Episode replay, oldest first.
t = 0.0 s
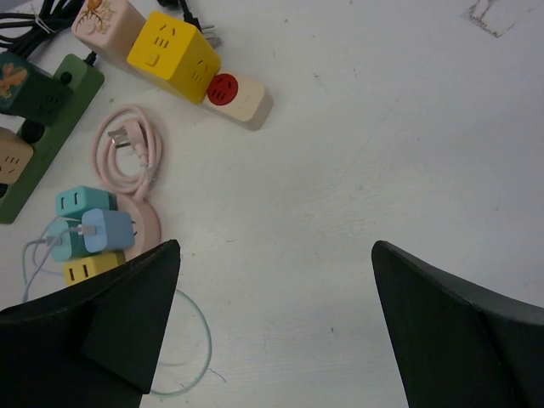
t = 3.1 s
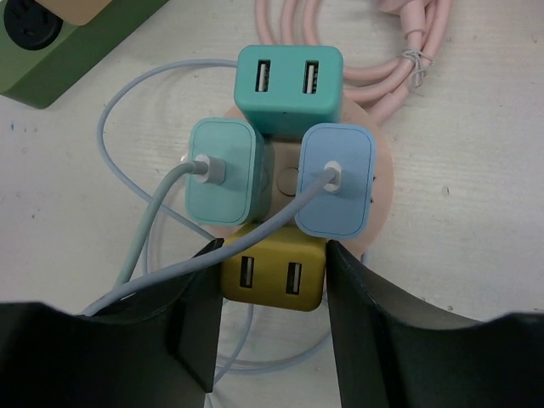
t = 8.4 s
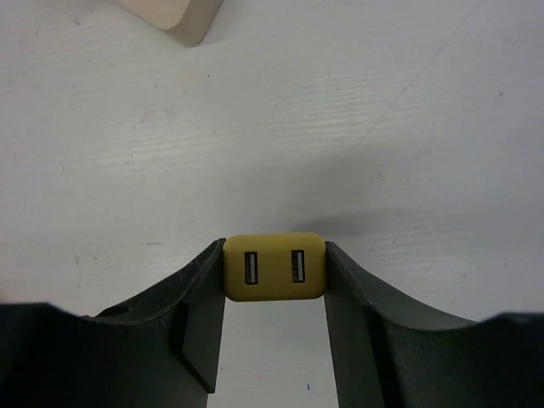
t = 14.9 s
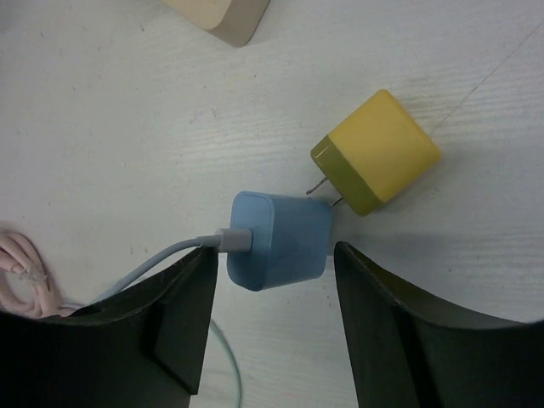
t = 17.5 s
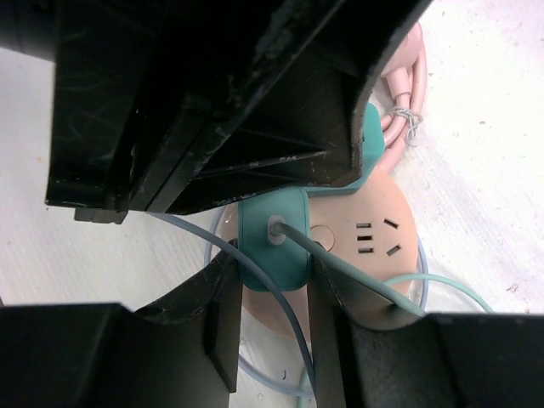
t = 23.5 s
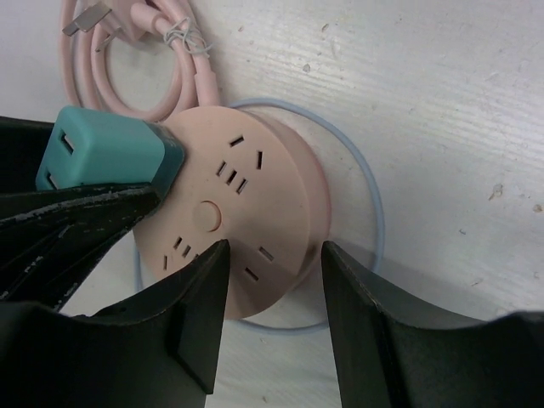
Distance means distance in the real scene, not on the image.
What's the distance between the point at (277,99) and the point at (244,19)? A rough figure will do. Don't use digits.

four centimetres

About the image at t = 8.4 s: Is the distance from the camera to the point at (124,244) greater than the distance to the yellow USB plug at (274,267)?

yes

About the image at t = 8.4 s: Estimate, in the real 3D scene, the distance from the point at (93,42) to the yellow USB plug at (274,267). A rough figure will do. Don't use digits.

nineteen centimetres

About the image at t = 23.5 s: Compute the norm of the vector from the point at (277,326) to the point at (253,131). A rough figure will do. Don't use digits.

eleven centimetres

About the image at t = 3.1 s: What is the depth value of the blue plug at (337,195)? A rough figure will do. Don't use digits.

twelve centimetres

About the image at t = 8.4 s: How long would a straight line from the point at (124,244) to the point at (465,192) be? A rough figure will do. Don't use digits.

twenty-two centimetres

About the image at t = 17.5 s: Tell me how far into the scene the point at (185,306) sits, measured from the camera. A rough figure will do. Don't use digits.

eight centimetres

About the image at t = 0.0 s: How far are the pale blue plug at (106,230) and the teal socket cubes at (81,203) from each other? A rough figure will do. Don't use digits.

four centimetres

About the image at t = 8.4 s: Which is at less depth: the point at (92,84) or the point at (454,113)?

the point at (454,113)

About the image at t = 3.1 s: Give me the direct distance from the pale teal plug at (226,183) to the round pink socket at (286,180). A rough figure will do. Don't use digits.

four centimetres

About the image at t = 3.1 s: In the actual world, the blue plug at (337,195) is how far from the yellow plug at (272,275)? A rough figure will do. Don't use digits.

four centimetres

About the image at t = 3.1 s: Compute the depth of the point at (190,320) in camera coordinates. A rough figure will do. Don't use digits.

seven centimetres

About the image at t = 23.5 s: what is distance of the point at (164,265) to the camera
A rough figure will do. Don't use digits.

seventeen centimetres

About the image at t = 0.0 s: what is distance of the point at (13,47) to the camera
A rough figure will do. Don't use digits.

forty-seven centimetres

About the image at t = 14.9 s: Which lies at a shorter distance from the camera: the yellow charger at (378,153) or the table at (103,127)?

the yellow charger

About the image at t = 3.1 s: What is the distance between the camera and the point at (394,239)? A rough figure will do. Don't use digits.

nineteen centimetres

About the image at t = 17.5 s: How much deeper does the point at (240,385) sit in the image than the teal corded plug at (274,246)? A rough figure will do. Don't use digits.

six centimetres

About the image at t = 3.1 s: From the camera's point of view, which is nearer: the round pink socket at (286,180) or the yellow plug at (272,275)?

the yellow plug

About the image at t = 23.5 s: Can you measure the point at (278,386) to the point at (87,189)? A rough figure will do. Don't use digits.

fourteen centimetres

